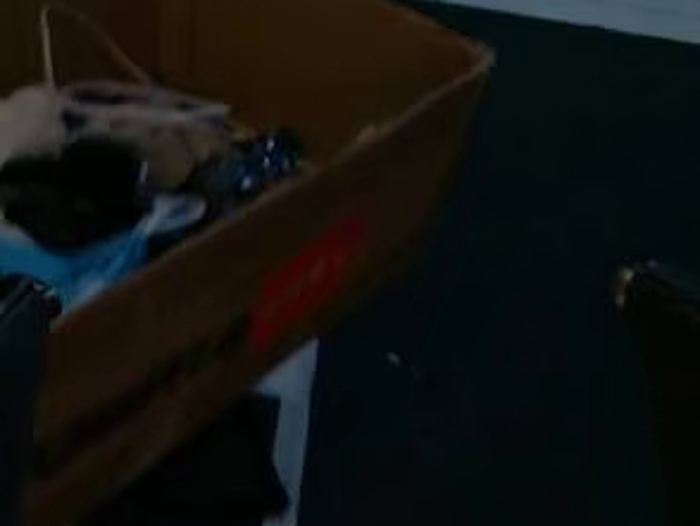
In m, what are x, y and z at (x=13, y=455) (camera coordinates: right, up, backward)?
(-0.032, -0.019, -0.094)

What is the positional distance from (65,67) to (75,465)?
36.9cm

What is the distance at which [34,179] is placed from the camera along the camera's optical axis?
1.788ft

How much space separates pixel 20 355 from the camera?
0.316ft

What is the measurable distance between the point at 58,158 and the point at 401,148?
19.8cm

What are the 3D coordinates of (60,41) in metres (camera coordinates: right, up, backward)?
(-0.221, 0.169, -0.724)

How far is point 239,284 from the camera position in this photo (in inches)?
19.81

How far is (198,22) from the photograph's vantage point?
772 millimetres

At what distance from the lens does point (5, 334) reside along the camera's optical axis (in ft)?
0.303

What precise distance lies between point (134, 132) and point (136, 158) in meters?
0.053

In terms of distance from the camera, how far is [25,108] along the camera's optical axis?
59.7 centimetres

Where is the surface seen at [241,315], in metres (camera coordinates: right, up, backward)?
(-0.059, -0.028, -0.529)

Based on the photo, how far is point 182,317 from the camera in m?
0.473

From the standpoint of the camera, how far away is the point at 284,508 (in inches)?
38.94

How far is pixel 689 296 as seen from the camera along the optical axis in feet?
0.324

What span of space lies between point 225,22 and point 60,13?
0.127 meters

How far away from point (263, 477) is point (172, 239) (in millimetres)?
558
